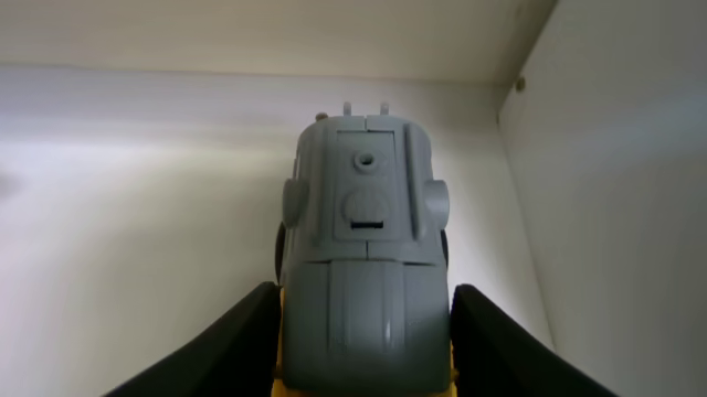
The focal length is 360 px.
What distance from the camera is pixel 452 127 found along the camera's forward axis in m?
0.214

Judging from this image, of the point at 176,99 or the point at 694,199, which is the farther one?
the point at 176,99

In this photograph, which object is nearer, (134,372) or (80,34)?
(134,372)

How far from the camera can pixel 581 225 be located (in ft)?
0.473

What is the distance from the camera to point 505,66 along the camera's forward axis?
22.0cm

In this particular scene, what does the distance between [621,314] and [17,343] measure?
23.1 cm

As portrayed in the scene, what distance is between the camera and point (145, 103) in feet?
0.713

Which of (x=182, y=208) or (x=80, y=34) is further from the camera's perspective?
(x=80, y=34)

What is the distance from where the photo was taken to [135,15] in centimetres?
20.3

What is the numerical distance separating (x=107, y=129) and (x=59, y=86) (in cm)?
5.6

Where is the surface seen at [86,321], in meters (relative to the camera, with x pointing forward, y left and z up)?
(0.150, 0.109, -0.052)

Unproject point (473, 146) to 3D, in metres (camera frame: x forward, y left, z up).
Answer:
(0.207, -0.074, 0.031)

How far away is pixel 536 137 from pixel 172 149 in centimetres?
19.4

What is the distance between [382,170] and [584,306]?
0.103 meters

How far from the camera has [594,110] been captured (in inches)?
5.50

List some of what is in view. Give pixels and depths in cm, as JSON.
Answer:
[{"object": "white shelf", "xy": [619, 199], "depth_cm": 12.6}]

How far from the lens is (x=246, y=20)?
202 millimetres

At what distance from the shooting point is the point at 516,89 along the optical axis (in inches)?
8.01
